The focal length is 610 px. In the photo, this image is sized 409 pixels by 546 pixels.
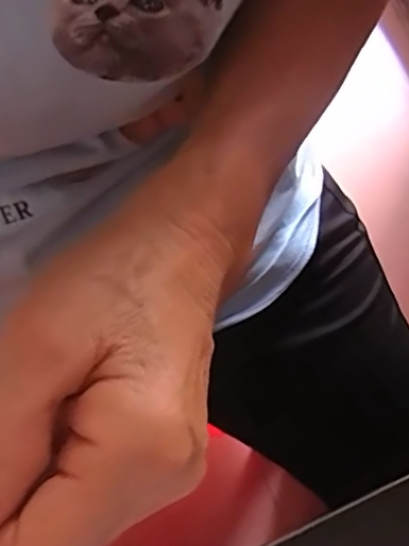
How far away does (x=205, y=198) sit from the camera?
0.206 m

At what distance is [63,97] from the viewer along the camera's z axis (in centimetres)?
22.6

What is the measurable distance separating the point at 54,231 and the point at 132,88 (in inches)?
3.16

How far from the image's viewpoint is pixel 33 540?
0.506 feet

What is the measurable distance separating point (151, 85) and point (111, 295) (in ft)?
0.311

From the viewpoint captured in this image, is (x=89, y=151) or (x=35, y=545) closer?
(x=35, y=545)

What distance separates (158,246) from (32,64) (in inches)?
3.05

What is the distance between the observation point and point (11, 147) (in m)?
0.242

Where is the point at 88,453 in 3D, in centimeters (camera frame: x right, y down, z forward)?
(-2.9, 4.6, 15.6)

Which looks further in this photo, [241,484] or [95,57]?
[241,484]

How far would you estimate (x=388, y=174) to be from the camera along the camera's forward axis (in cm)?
122.0

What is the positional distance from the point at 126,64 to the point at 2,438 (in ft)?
0.437

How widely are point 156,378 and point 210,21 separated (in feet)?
0.415

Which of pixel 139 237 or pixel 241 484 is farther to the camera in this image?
pixel 241 484

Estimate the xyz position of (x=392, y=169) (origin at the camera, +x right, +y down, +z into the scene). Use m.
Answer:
(0.379, -0.208, 1.216)

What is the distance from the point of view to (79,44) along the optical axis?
212mm

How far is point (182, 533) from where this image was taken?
0.887m

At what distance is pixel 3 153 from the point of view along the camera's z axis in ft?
0.802

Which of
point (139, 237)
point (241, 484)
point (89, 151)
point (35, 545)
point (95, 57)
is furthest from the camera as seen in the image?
point (241, 484)

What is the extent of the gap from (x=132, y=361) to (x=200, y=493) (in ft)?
2.632

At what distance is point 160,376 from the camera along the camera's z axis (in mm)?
167

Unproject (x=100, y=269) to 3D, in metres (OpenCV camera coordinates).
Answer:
(-0.029, -0.001, 0.178)

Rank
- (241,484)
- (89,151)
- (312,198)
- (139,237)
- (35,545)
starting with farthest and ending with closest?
(241,484) > (312,198) > (89,151) > (139,237) > (35,545)
